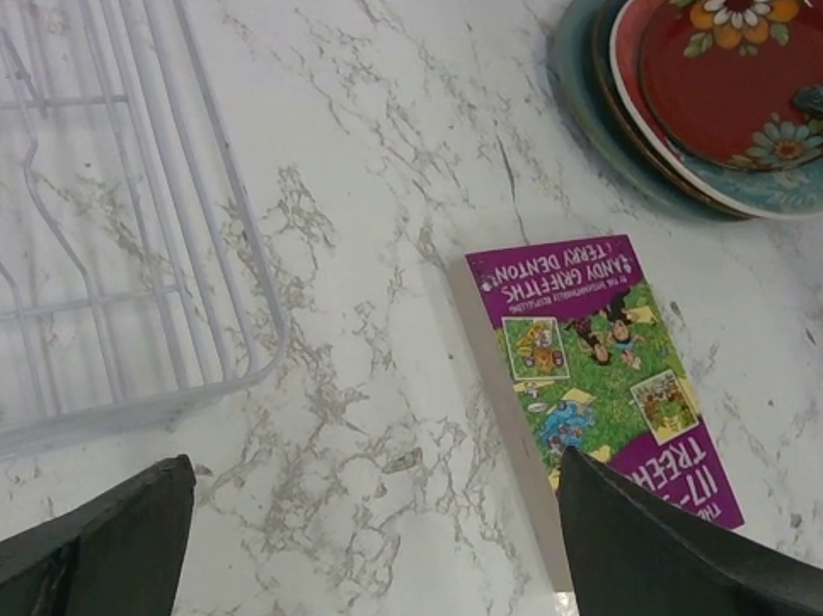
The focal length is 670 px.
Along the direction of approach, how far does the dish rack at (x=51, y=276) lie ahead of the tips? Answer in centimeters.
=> Approx. 17.3 centimeters.
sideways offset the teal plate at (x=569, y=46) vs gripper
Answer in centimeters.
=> Right by 13.9 centimeters.
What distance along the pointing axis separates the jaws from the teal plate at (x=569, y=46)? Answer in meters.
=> Approx. 0.415 meters.
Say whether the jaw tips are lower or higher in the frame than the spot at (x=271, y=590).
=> Higher.
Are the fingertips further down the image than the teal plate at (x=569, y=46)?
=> Yes.
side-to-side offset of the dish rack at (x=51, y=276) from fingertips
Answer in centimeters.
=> Left by 16.2 centimeters.
